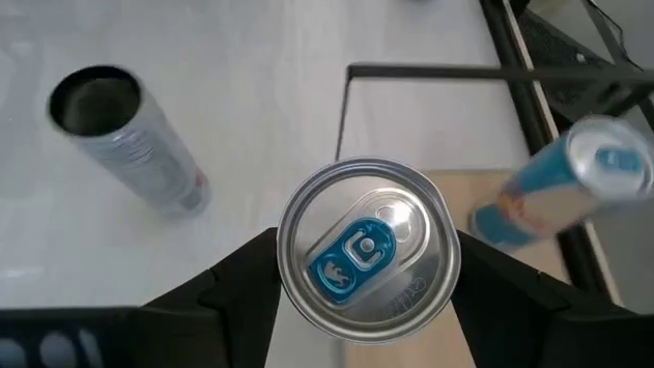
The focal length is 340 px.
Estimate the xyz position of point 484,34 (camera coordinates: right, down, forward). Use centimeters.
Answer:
(23.2, -22.0, 48.6)

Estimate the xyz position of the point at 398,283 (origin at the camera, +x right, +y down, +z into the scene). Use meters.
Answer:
(0.019, 0.026, 0.087)

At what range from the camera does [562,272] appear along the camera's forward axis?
0.294 meters

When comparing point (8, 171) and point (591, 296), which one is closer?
point (591, 296)

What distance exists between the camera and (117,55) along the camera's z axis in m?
0.429

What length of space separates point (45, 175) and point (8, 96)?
0.124 m

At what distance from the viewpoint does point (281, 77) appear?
42.8 cm

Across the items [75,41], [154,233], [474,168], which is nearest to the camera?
[154,233]

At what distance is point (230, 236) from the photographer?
0.336 meters

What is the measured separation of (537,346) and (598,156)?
177 mm

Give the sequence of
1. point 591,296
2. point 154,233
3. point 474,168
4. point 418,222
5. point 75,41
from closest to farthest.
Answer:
point 591,296 < point 418,222 < point 154,233 < point 474,168 < point 75,41

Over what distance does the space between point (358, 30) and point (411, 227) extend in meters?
0.446

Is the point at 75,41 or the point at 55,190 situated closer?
the point at 55,190

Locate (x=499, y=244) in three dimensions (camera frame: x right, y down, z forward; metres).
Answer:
(0.140, 0.049, 0.269)

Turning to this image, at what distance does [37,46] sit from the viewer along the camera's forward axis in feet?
1.402

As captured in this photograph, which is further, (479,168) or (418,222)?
(479,168)

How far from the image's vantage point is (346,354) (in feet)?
0.845

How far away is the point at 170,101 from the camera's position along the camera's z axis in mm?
403

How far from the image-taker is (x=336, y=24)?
0.475 meters

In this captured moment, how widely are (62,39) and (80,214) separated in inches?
10.05

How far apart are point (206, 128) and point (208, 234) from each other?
0.425ft

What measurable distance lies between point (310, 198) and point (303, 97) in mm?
342

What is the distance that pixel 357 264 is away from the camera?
8.8 cm
